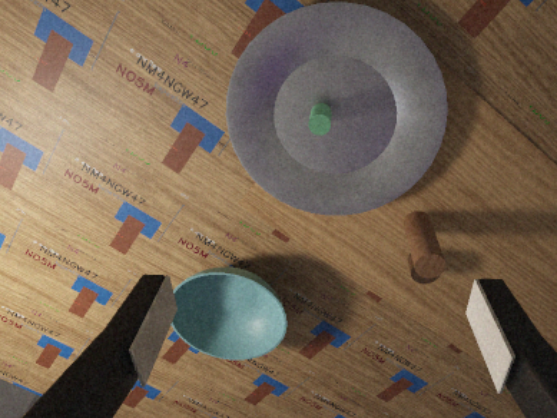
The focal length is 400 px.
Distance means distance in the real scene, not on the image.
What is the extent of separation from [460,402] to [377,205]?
0.401 metres

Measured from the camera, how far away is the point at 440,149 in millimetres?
413

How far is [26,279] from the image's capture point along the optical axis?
0.604 metres

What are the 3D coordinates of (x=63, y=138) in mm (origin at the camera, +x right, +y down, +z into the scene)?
(-240, -81, 474)

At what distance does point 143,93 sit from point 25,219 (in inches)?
9.93

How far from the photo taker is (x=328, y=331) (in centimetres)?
58.0

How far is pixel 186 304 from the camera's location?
0.554 meters

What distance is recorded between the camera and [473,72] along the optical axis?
0.370m

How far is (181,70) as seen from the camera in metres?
0.413

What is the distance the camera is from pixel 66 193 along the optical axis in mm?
515

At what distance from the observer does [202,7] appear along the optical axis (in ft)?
1.240

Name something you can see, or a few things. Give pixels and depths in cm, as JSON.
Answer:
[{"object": "plate", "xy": [362, 98], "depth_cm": 39.3}, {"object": "cylinder", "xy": [320, 119], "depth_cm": 37.5}, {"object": "bowl", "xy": [229, 314], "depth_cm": 58.0}]

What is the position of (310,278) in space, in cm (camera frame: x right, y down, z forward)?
(4.4, 9.1, 53.3)
